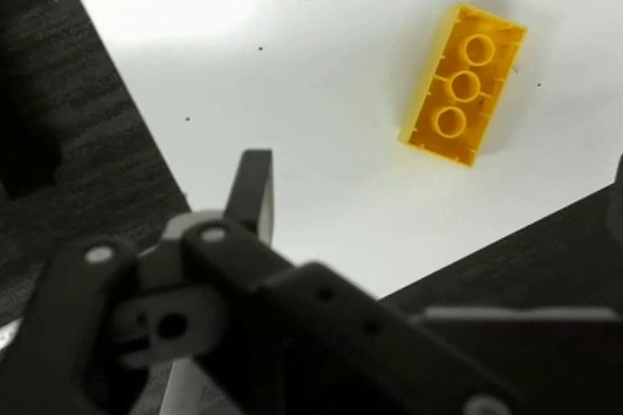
* **the yellow block depth estimate:** 277 mm
* **breadth of the yellow block:** 35 mm
* **true length of the yellow block:** 65 mm
